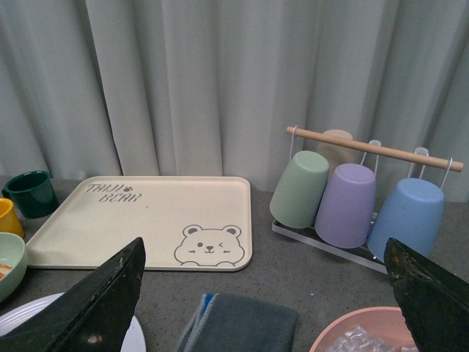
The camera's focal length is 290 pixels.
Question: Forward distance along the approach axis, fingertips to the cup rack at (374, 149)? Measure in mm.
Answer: 327

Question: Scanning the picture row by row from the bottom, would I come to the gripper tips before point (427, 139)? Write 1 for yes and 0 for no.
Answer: 1

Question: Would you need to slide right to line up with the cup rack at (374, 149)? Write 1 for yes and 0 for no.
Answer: 1

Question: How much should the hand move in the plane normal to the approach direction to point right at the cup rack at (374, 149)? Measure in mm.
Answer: 201 to the right / 110 down

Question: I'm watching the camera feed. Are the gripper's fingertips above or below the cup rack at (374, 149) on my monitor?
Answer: below

